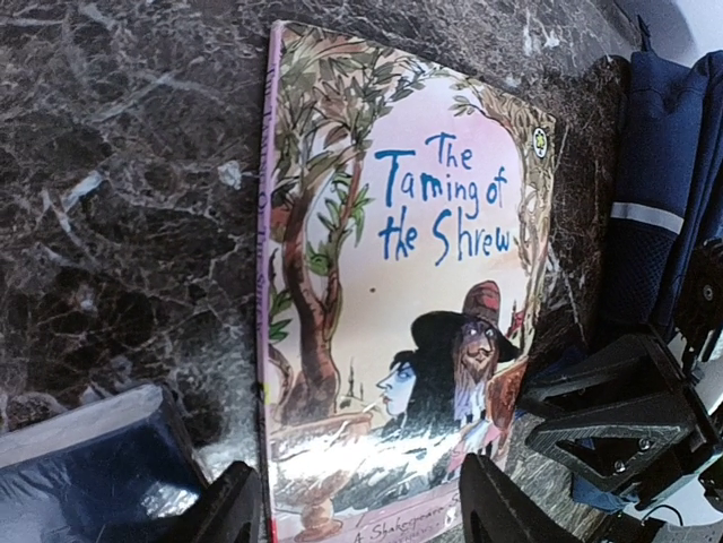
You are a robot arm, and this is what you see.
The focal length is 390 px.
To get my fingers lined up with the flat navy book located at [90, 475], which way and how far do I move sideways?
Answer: Left by 2.4 in
